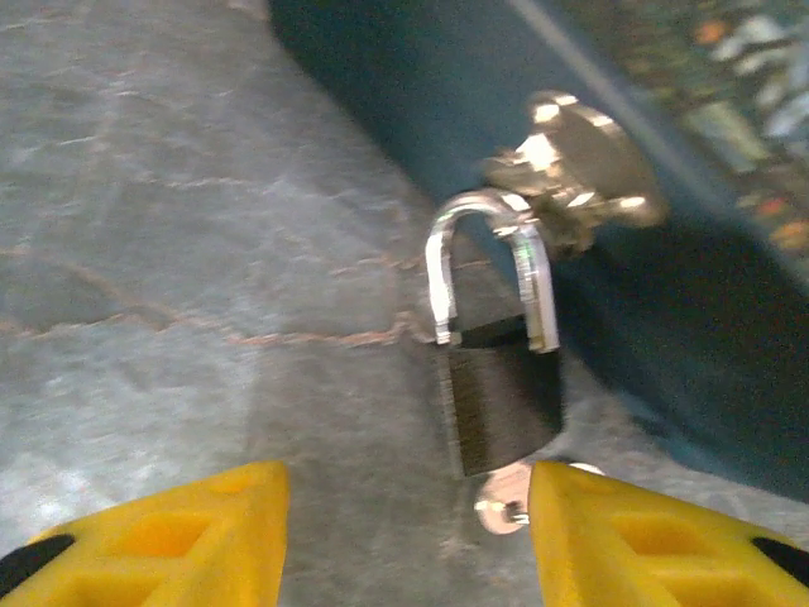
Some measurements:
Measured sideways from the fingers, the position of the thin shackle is 0.6 inches right.
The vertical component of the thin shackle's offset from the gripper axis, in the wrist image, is 1.9 inches up.
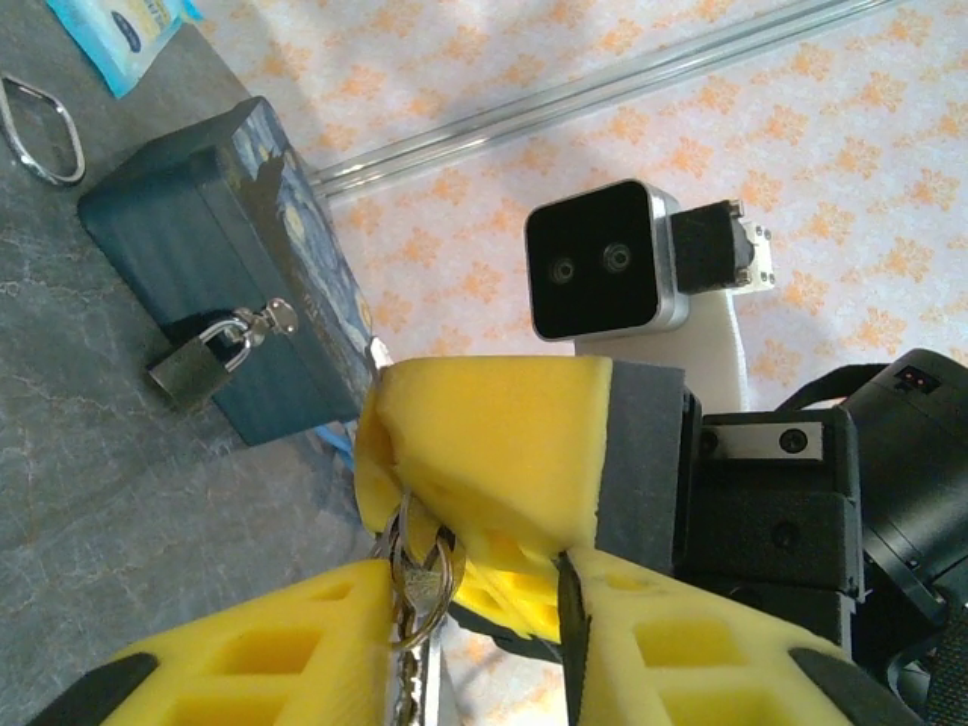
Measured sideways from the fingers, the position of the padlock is 5.7 inches left.
